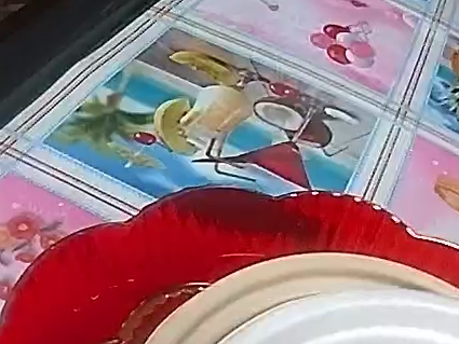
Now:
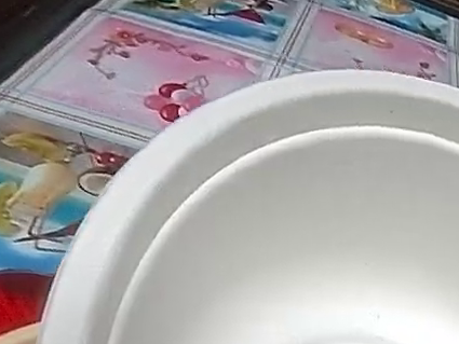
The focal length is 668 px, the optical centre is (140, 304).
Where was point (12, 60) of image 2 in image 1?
out of view
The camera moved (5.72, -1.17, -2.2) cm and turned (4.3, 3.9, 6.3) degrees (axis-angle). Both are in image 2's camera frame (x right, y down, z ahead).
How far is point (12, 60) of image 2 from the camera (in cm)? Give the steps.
In image 1: out of view, so can't triangulate
Depth: about 42.1 cm
